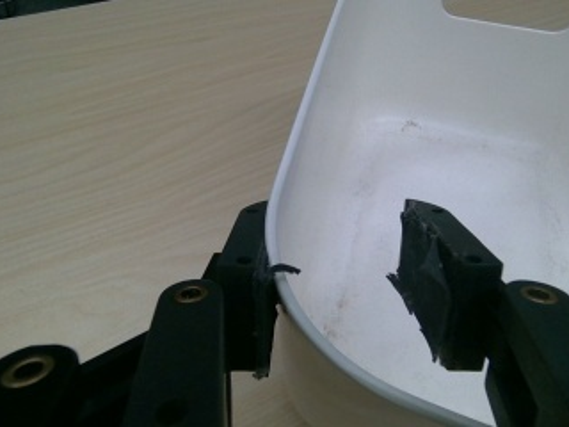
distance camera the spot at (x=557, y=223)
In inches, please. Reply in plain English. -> From the look of it, the spot at (x=557, y=223) is 9.2 inches from the camera.
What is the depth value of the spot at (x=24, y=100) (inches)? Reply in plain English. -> From where the picture was taken, the spot at (x=24, y=100) is about 13.1 inches away.
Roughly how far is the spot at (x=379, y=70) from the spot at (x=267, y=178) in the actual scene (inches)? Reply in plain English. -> The 3D distance between the spot at (x=379, y=70) and the spot at (x=267, y=178) comes to 4.4 inches.
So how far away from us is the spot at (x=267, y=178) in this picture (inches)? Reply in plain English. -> From where the picture was taken, the spot at (x=267, y=178) is about 11.1 inches away.
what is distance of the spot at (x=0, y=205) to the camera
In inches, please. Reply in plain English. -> The spot at (x=0, y=205) is at a depth of 10.6 inches.
